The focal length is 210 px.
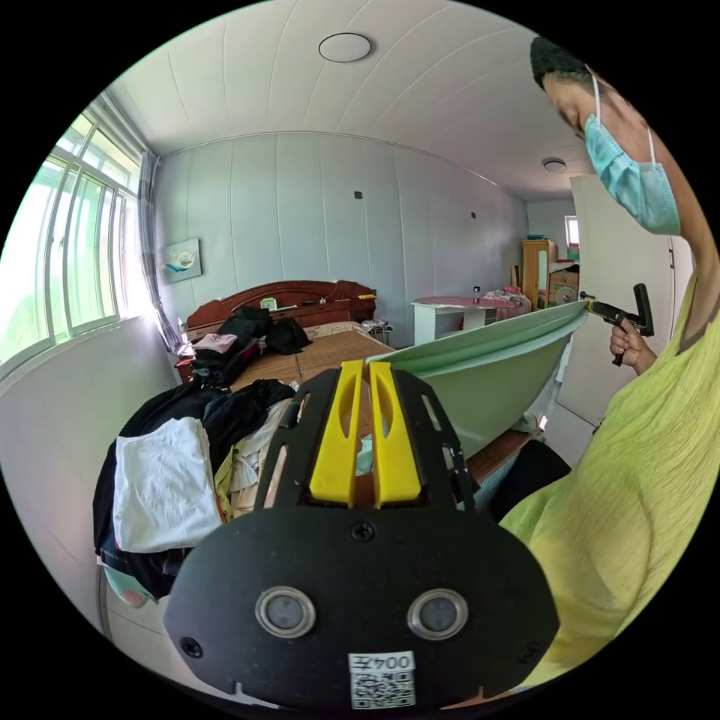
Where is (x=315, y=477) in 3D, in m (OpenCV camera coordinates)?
(-0.016, 0.037, 0.064)

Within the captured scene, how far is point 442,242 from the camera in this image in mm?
2693

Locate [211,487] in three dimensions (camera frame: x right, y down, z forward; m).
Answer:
(-0.392, 0.313, 0.412)

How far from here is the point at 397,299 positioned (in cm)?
273.7

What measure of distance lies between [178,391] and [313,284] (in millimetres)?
1826

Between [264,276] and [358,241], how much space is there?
1178mm

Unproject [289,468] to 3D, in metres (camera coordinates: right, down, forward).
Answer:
(-0.026, 0.035, 0.066)

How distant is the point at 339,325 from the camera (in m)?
2.22

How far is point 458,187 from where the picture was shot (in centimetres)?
244.4

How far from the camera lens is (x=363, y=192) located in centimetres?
207.9

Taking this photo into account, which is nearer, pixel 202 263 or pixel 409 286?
pixel 202 263

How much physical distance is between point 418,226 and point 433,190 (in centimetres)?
70.1

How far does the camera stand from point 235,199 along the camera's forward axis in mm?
1624

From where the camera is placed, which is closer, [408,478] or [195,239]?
[408,478]

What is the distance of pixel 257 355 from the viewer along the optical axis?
65.50 inches

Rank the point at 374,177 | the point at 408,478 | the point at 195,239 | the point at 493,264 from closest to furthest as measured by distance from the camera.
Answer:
the point at 408,478 < the point at 195,239 < the point at 374,177 < the point at 493,264

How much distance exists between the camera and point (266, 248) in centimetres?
196.4

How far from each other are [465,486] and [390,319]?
2.82 m

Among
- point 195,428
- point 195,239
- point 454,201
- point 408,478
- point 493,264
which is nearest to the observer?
point 408,478

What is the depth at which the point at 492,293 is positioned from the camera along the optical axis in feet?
9.79

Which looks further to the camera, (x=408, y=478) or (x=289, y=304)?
(x=289, y=304)

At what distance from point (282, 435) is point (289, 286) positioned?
2369 millimetres

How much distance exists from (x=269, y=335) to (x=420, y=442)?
6.086ft
